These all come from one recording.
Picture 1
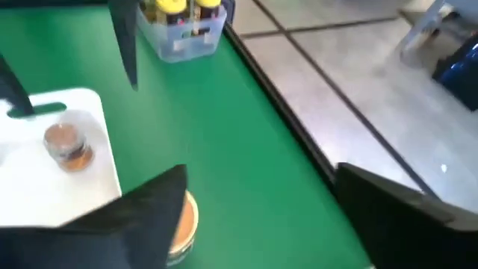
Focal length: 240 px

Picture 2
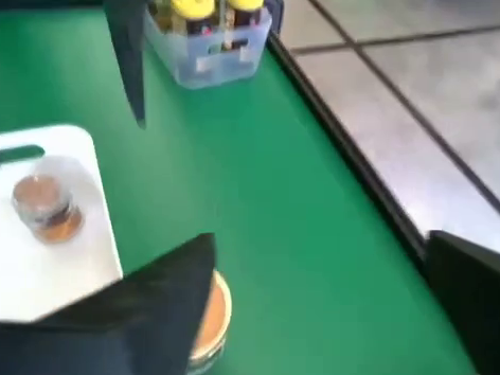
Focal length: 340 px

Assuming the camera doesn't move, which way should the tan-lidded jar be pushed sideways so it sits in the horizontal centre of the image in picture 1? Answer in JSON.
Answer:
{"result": "right"}
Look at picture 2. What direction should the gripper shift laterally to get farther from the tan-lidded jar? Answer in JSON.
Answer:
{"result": "right"}
